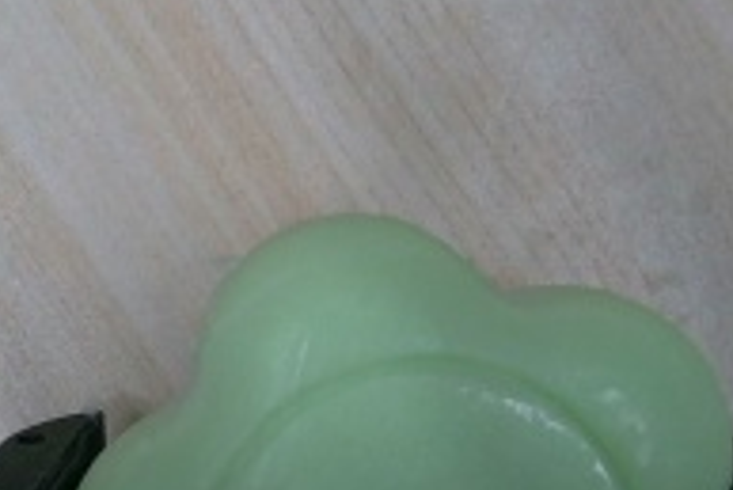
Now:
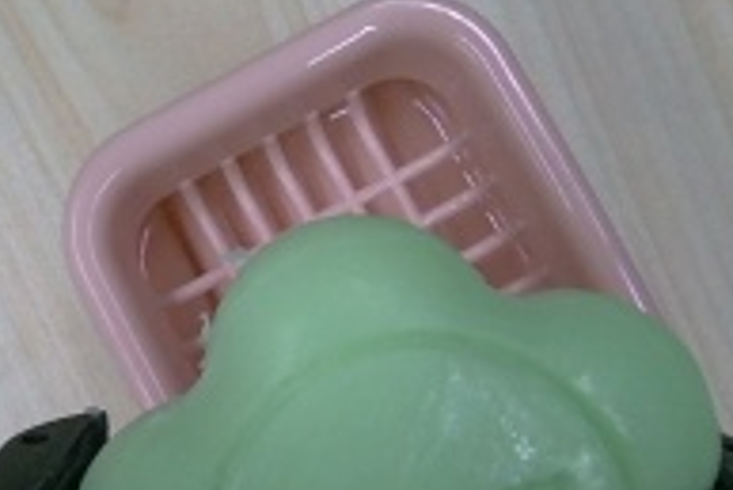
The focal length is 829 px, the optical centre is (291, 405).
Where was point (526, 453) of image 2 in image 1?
moved
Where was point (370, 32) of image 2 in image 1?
out of view
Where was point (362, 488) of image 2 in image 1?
moved
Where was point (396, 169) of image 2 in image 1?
out of view
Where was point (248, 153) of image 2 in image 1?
out of view
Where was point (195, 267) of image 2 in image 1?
out of view
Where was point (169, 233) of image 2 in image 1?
out of view
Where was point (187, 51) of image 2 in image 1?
out of view
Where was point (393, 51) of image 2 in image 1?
out of view
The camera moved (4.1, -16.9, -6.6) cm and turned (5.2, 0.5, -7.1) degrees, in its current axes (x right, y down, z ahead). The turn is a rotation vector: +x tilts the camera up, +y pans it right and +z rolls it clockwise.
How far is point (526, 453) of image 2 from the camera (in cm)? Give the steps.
In image 1: it moved, so can't triangulate
Depth by eye ≈ 5.9 cm
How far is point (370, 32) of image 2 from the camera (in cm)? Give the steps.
In image 1: out of view, so can't triangulate
Depth by eye ≈ 14.0 cm
